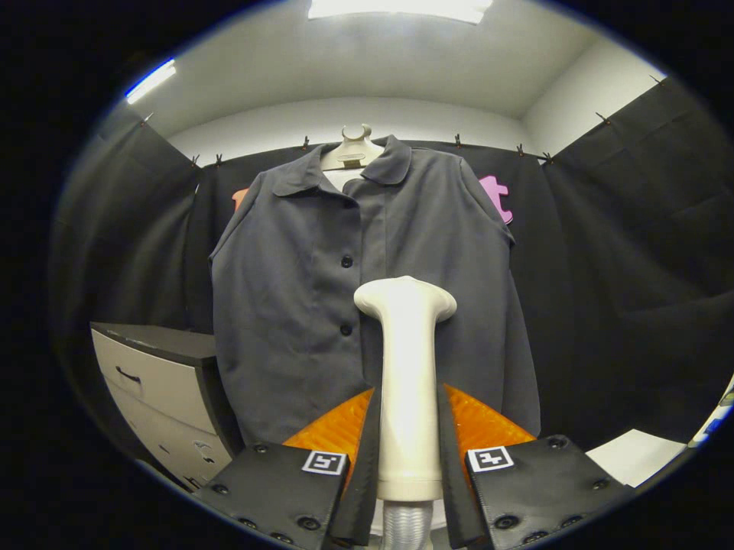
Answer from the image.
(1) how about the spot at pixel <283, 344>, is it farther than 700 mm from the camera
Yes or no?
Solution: no
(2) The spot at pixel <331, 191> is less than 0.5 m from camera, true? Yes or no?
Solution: yes
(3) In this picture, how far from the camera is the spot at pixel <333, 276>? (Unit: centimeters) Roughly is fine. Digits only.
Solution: 34
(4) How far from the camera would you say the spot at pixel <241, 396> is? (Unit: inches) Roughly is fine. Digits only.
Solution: 12
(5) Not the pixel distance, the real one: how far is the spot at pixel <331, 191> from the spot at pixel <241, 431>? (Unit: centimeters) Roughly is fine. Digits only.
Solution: 48
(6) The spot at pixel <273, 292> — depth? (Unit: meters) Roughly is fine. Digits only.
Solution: 0.35
